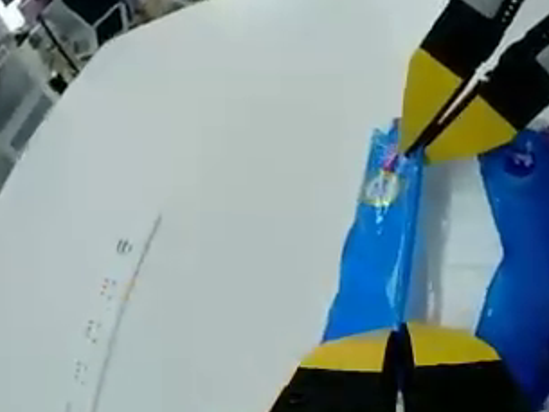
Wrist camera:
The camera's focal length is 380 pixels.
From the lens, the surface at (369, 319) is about 12.8 cm away.
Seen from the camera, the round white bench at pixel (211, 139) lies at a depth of 35.7 cm.
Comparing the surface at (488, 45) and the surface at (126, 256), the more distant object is the surface at (126, 256).
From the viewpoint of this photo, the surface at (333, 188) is 25.6 cm away.
